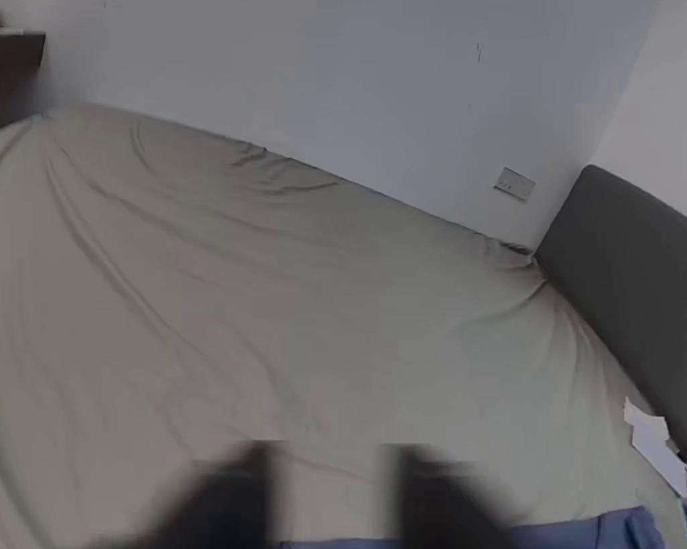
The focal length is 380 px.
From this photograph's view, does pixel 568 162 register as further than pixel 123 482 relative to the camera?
Yes

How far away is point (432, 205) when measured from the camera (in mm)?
1492

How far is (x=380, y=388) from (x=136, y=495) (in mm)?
361

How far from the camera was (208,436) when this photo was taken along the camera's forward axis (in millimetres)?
371

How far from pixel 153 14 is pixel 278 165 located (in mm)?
747

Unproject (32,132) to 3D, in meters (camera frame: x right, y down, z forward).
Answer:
(-0.879, -0.407, 0.801)

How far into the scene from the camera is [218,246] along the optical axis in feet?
2.273

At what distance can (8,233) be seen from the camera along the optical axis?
0.471m

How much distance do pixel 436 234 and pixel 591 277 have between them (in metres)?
0.607

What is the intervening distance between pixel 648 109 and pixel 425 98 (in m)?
0.924

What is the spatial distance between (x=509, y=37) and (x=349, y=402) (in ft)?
4.516

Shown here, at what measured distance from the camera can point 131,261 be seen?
1.818 feet

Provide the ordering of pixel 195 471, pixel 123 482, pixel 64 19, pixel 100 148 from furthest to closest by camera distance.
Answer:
1. pixel 64 19
2. pixel 100 148
3. pixel 195 471
4. pixel 123 482

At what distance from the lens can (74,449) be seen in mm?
287

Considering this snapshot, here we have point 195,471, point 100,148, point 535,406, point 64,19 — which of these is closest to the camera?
point 195,471

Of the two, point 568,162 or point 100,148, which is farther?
point 568,162

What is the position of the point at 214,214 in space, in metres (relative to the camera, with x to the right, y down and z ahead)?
(-0.281, -0.132, 0.794)

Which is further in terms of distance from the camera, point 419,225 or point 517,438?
point 419,225

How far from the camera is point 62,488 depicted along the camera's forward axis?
0.249 meters

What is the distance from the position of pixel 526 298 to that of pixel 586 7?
3.917ft

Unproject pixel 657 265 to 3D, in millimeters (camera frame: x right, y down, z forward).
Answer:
(979, -29, 933)

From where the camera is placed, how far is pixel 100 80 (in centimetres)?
114.5

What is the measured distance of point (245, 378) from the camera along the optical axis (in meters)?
0.463
